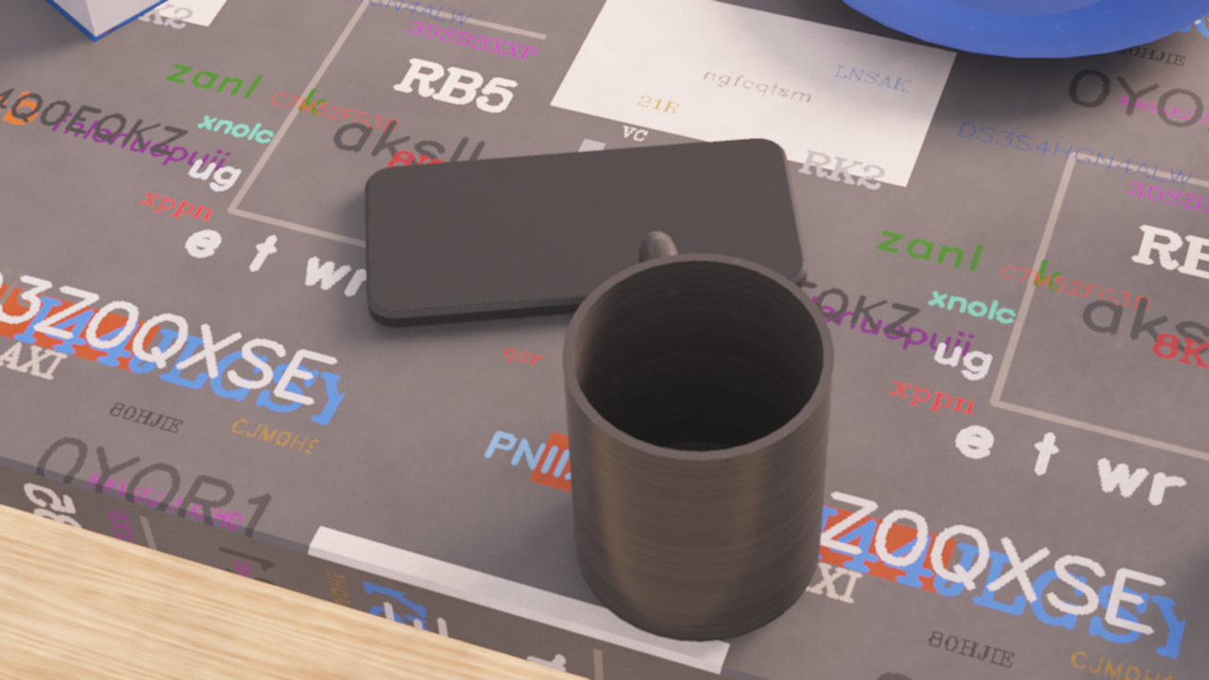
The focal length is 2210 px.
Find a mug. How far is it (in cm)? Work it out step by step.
Pixel: (697, 391)
Endpoints: (677, 639), (706, 254)
Span in the image = √((706 − 677)² + (639 − 254)²) = 386 px
True span ≈ 12.1 cm
Depth = focal length × true span / span in the image = 2210 × 12.1 / 386 = 69.3 cm
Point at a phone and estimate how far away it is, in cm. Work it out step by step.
Pixel: (566, 225)
Endpoints: (365, 249), (797, 215)
Span in the image = √((797 − 365)² + (249 − 215)²) = 433 px
True span ≈ 15.6 cm
Depth = focal length × true span / span in the image = 2210 × 15.6 / 433 = 79.6 cm
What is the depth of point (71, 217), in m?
0.822
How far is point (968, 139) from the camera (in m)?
0.834
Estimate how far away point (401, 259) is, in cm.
79.2
